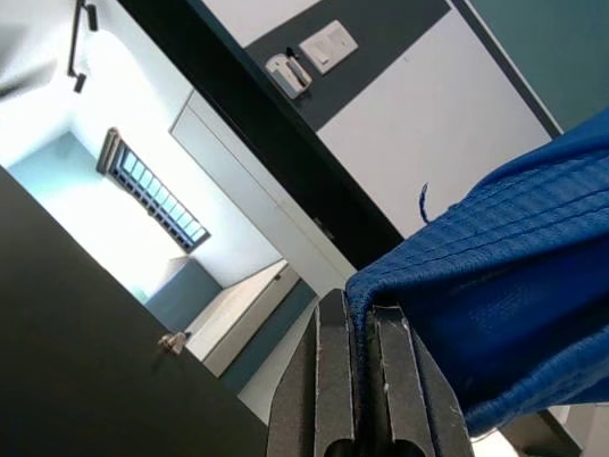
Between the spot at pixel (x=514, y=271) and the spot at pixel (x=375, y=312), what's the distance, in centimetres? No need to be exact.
3 cm

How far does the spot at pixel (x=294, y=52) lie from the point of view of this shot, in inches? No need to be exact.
40 in

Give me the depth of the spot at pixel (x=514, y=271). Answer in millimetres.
96 mm

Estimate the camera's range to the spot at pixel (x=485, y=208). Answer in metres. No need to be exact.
0.11 m

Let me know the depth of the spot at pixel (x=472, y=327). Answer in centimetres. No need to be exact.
10 cm

